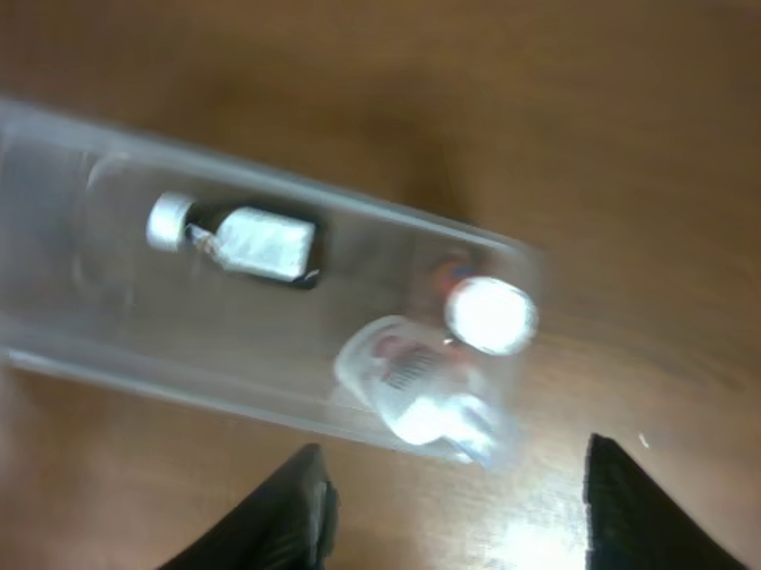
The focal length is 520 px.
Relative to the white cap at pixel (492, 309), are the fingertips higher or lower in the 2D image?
Lower.

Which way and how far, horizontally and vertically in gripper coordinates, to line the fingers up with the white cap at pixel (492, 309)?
Right: 2.6cm, then down: 4.1cm.

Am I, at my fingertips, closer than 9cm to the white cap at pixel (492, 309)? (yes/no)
No.

